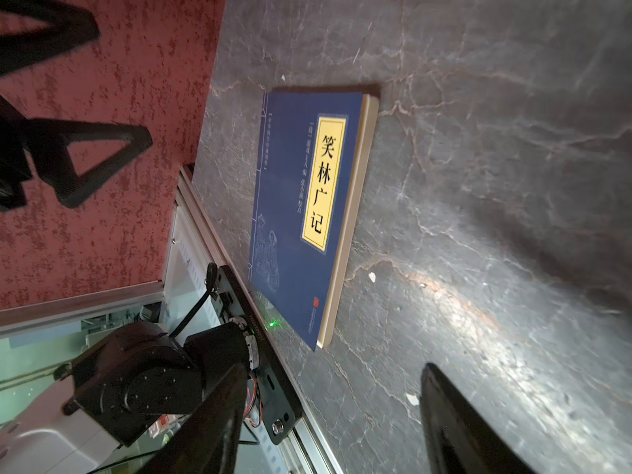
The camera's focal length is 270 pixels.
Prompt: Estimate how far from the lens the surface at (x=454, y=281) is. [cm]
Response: about 15 centimeters

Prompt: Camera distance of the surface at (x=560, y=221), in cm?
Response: about 11 centimeters

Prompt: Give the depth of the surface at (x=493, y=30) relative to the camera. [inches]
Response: about 5 inches

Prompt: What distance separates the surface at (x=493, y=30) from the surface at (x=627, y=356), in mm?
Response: about 149 millimeters

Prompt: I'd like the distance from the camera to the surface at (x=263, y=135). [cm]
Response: about 26 centimeters

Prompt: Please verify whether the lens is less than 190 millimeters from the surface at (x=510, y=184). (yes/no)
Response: yes

